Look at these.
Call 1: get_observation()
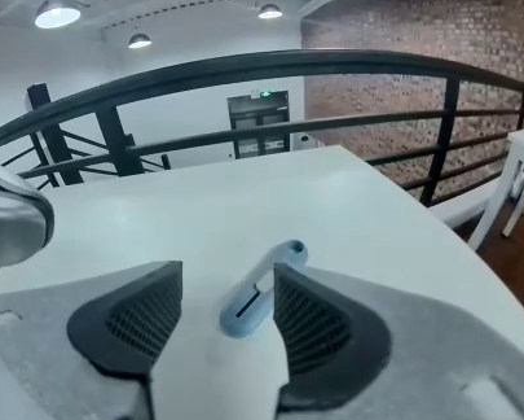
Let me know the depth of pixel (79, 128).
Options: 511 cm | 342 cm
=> 342 cm
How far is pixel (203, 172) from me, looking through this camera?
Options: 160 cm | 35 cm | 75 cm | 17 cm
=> 35 cm
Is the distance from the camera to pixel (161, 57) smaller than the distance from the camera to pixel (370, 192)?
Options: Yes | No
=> No
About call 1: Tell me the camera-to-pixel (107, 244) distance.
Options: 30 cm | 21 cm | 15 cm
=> 21 cm
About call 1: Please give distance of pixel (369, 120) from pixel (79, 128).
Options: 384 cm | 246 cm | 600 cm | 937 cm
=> 600 cm
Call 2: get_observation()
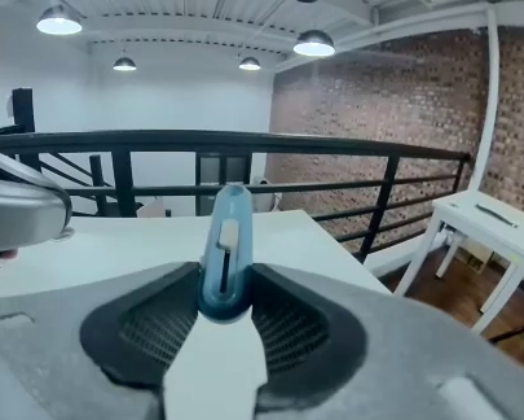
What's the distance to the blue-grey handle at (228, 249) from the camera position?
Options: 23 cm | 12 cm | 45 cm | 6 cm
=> 12 cm
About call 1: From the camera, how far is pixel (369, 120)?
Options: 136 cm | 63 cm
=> 63 cm
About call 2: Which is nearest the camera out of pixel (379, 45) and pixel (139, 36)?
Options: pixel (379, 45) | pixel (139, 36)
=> pixel (379, 45)
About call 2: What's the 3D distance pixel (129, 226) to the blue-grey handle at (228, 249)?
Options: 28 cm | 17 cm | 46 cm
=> 46 cm
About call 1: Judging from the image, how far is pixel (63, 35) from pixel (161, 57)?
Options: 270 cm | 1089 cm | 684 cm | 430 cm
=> 270 cm
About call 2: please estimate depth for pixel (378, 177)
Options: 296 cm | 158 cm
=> 296 cm
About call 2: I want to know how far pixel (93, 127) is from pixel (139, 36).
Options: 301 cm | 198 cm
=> 301 cm
